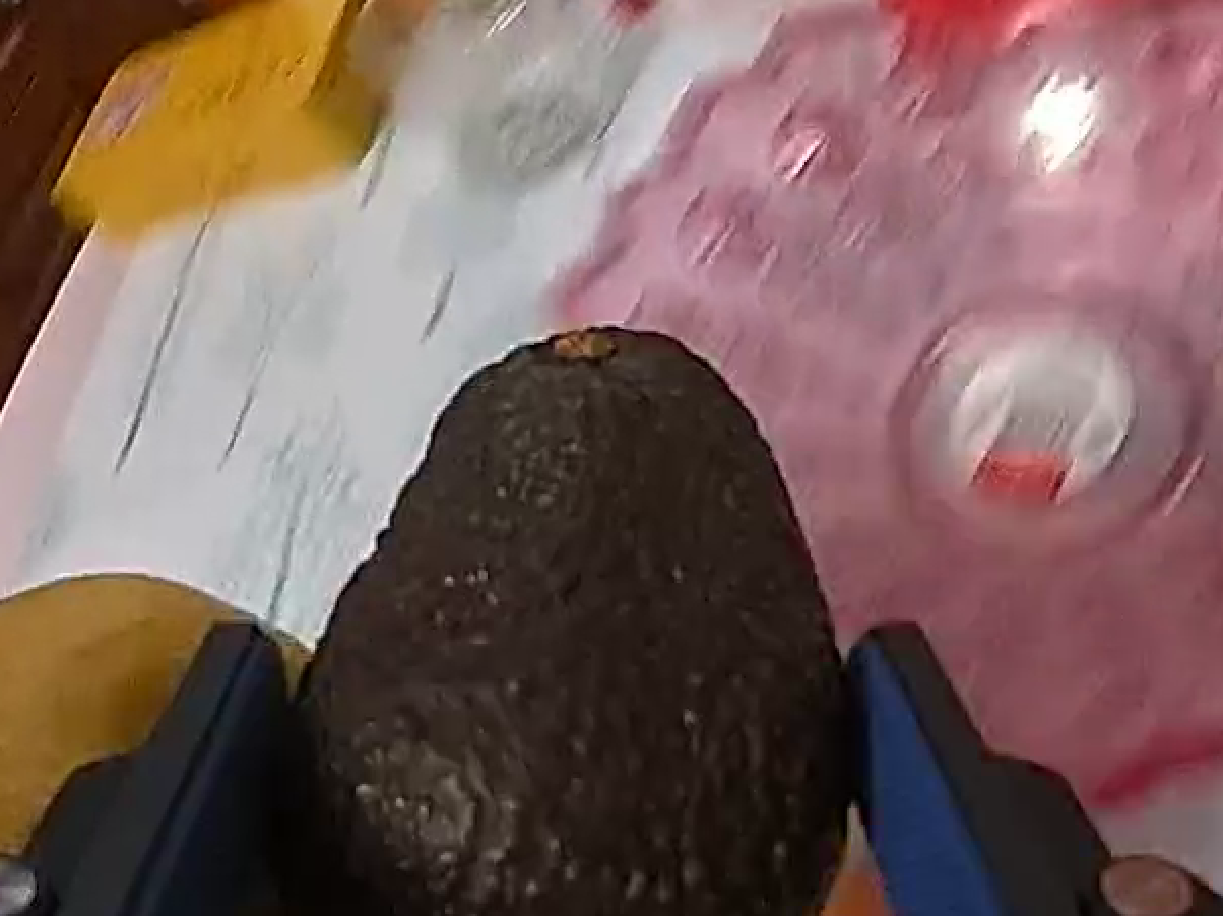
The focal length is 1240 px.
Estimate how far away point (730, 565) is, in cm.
11.2
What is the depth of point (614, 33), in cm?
56.5
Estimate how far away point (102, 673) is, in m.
0.121
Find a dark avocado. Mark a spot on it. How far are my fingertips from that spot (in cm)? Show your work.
Where the fingertips would meet: pixel (573, 663), depth ≈ 12.9 cm
Dark avocado: pixel (575, 744), depth ≈ 9.8 cm
Ahead = object depth - fingertip depth = 9.8 - 12.9 = -3.1 cm
Right of the fingertips ≈ 0.0 cm
Down from the fingertips ≈ -0.2 cm
Total distance = √(ahead² + right² + down²) = √((-3.1)² + 0.0² + (-0.2)²) = 3.1 cm
